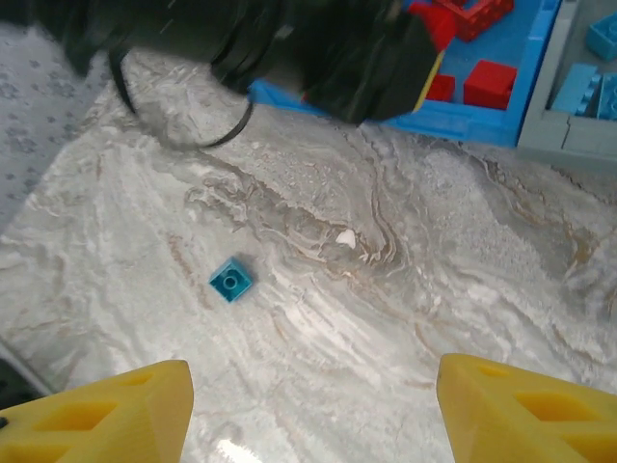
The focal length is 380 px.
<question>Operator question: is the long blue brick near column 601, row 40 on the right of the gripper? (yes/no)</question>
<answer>Yes</answer>
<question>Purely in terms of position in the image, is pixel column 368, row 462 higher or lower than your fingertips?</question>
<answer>In the image, pixel column 368, row 462 appears lower than the fingertips.</answer>
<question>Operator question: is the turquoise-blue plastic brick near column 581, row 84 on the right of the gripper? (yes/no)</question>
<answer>Yes</answer>
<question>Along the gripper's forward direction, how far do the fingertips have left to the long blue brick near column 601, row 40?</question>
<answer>Approx. 12 in.</answer>
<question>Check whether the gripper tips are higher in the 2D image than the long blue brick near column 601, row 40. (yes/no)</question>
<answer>No.</answer>
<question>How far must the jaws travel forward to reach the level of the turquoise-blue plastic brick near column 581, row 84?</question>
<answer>The turquoise-blue plastic brick near column 581, row 84: 11 in.</answer>
